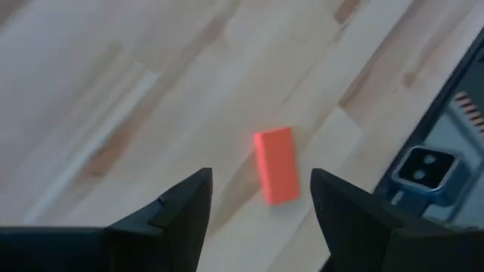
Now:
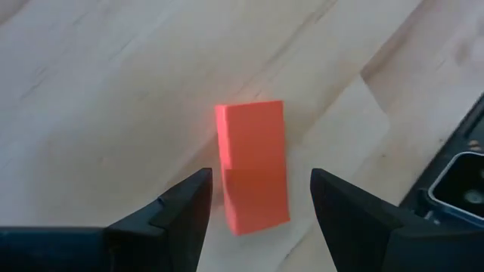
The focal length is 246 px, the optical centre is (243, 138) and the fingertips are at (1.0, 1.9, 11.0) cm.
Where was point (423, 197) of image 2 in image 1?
[390, 179]
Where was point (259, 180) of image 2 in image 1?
[282, 174]
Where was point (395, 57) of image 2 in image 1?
[362, 88]
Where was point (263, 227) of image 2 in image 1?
[286, 201]
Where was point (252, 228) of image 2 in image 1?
[280, 201]
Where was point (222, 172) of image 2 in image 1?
[260, 171]
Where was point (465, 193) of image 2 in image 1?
[414, 173]
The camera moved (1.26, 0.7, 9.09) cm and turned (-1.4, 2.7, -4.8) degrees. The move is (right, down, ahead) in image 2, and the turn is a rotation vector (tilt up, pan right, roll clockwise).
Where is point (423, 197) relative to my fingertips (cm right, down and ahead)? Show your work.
In image 1: (390, 179)
Lens distortion: small
Corrected for the turn = (390, 179) rotated by (1.4, -2.7, 4.8) degrees = (371, 183)
Disparity in x = 371 - 423 = -52 px
Pixels from centre = 371 - 243 = 128 px
Depth = (focal length · move right - pixels from centre · move ahead) / disparity = (246 · 1.26 - 128 · 9.09) / (-52) = (309.96 - 1163.52) / (-52) = -853.56 / (-52) = 16.4 cm
Right of the camera ≈ 12.2 cm
Down from the camera ≈ 4.0 cm
From the fingertips = (right, down, depth) - fingertips = (12.2, 4.0, 16.4) - (1.0, 1.9, 11.0) = (11.2, 2.1, 5.4) cm
Would the fingertips close on that exact spot? no
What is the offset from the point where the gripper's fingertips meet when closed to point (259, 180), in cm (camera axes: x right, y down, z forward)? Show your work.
In image 1: (282, 174)
Lens distortion: small, but there's too little parallax to triangulate reliably
Depth by eye ≈ 11.5 cm
Right of the camera = (x - centre x) · depth / focal length = (259 - 243) · 11.5 / 246 = 0.7 cm
Down from the camera = (y - centre y) · depth / focal length = (180 - 138) · 11.5 / 246 = 2.0 cm
From the fingertips = (right, down, depth) - fingertips = (0.7, 2.0, 11.5) - (1.0, 1.9, 11.0) = (-0.3, 0.1, 0.5) cm
Would the fingertips close on that exact spot? yes
